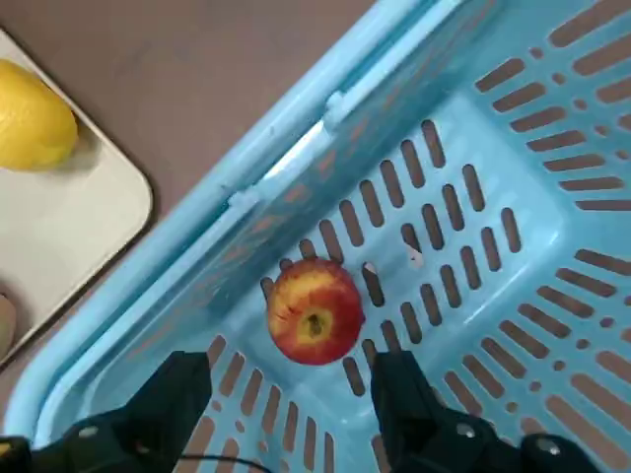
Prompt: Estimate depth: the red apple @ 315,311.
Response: Around 24.7 cm.

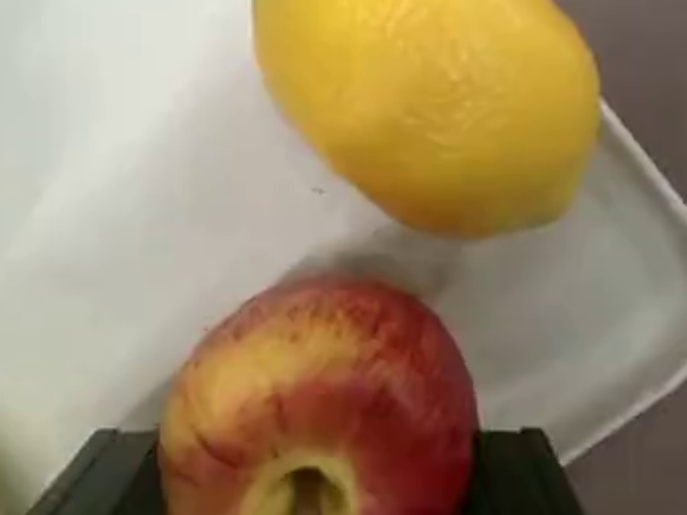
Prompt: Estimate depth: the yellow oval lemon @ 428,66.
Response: Around 14.4 cm.

